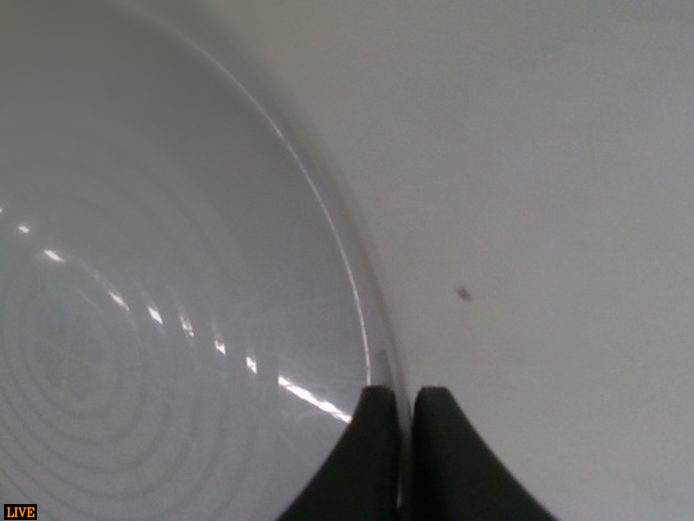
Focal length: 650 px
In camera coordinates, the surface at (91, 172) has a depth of 151mm.
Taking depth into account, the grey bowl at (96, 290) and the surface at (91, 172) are 27mm apart.
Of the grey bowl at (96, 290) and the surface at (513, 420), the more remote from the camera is the surface at (513, 420).
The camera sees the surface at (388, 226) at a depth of 190mm.
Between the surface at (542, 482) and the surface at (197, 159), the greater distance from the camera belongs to the surface at (542, 482).
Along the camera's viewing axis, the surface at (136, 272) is 153mm out.
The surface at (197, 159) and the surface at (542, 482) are 131mm apart.
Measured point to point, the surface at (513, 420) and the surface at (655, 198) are 73mm apart.
